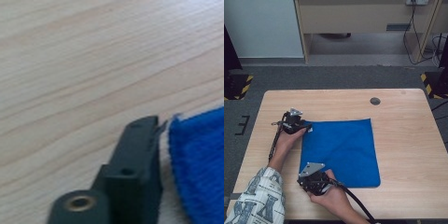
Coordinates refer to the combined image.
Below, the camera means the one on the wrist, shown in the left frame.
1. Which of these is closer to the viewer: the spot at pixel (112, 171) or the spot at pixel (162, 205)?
the spot at pixel (112, 171)
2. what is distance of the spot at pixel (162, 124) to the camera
about 119 millimetres
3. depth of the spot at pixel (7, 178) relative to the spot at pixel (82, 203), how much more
about 47 millimetres
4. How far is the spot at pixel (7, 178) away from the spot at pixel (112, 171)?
about 56 millimetres
